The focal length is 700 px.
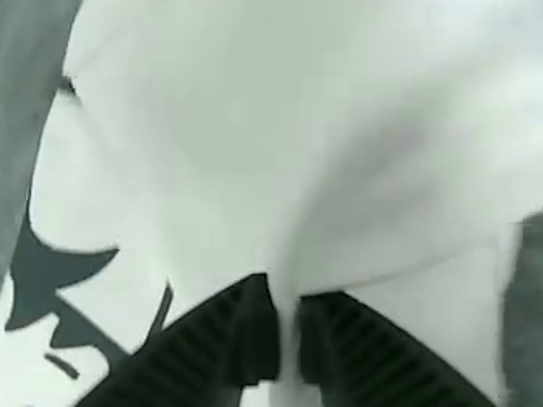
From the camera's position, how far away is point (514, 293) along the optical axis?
158 millimetres

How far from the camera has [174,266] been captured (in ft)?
0.561

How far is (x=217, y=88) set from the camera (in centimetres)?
16.1

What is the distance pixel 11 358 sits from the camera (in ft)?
0.656

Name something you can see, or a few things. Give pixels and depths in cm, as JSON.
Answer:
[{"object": "white shirt", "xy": [341, 37], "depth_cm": 15.1}]

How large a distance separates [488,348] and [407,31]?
0.240 ft

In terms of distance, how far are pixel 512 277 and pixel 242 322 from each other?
70 mm

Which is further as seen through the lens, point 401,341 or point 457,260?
point 457,260

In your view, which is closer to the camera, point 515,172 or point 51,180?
point 515,172

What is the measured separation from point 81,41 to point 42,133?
0.096 feet

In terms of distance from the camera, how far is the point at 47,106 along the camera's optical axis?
0.629ft

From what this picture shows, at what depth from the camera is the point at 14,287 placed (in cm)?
19.8

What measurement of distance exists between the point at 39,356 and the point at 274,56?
0.348 ft

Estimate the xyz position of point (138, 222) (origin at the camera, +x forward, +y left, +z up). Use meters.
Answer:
(0.174, 0.032, -0.004)

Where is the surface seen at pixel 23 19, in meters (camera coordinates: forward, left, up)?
(0.191, 0.066, 0.050)

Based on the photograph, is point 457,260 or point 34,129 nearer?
point 457,260

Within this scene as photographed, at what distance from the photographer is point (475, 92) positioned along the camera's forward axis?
145 millimetres

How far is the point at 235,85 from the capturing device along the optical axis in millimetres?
160
